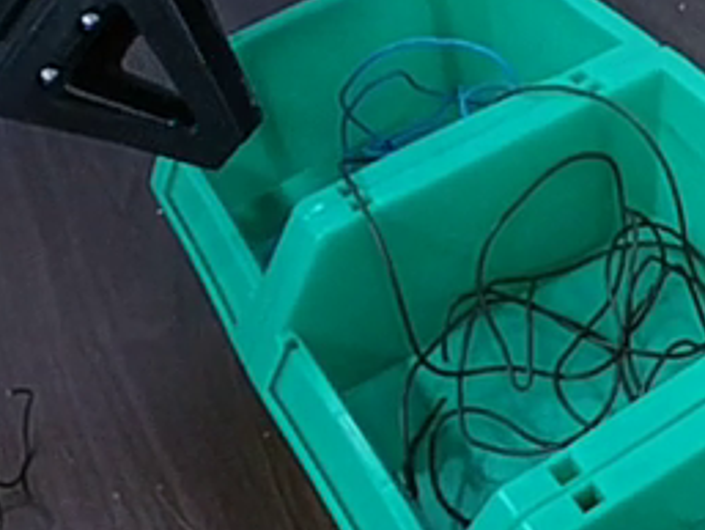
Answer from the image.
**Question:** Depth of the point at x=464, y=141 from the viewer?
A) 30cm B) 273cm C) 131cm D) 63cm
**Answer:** A)

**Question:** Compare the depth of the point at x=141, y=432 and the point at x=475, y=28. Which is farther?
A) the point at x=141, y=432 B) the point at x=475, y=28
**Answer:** B)

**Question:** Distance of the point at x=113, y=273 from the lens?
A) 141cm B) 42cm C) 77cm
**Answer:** B)

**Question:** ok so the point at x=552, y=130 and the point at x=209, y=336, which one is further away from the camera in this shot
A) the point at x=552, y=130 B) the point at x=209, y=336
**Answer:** B)

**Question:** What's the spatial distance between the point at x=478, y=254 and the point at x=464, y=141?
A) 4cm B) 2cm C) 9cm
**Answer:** A)

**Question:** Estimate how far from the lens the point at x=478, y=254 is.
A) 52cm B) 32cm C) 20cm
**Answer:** B)

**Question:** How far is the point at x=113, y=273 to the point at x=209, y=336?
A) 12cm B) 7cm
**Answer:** B)

